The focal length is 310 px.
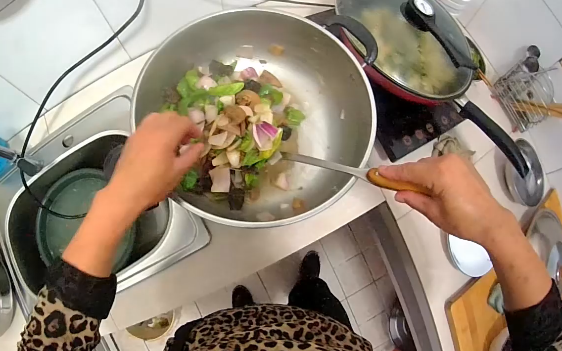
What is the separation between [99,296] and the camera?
0.250 metres

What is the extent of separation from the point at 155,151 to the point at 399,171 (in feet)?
0.871

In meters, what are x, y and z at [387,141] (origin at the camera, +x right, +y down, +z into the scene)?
(0.216, -0.069, 0.585)

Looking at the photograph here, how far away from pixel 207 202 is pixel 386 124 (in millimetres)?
382

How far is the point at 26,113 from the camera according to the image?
540 millimetres

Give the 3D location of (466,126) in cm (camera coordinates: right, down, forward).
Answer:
(48.7, -12.9, 67.0)

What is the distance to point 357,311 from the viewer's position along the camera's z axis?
4.213 ft

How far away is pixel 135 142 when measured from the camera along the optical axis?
0.985 feet

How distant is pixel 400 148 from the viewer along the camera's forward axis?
1.863 ft

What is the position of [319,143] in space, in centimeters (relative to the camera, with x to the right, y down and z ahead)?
(6.6, -5.4, 51.3)

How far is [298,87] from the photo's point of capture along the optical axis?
540 mm

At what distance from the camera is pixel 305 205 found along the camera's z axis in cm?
47.2

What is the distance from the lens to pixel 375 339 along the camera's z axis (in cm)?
126.6

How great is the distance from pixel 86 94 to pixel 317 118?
52.8cm

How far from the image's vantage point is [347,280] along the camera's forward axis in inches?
52.88
